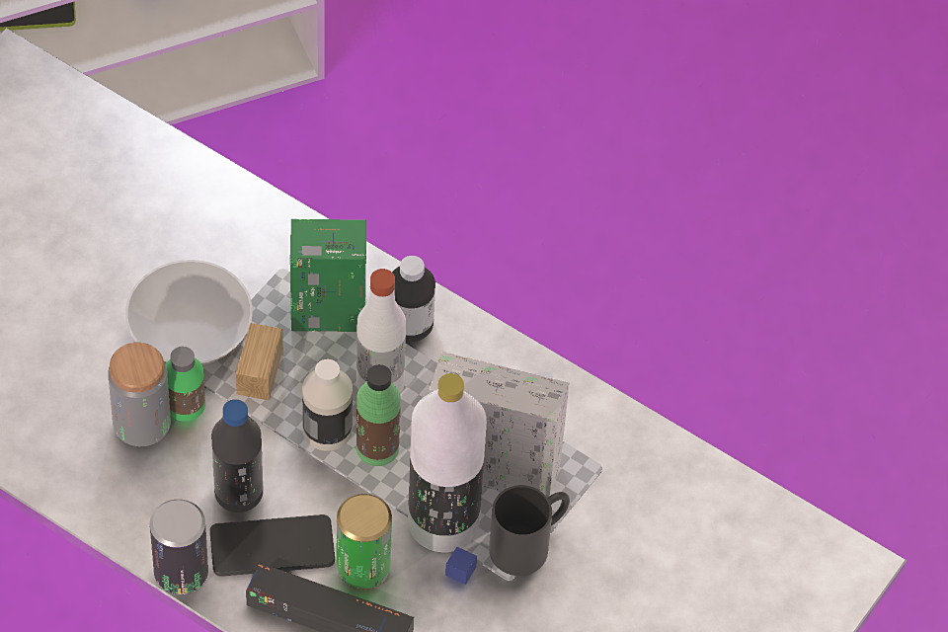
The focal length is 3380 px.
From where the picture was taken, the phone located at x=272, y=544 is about 4.12m away.
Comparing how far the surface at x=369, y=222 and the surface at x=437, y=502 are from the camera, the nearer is the surface at x=437, y=502.
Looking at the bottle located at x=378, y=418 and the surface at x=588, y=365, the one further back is the surface at x=588, y=365.
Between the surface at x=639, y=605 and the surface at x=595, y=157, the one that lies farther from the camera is the surface at x=595, y=157.
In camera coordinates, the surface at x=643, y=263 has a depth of 5.18m.
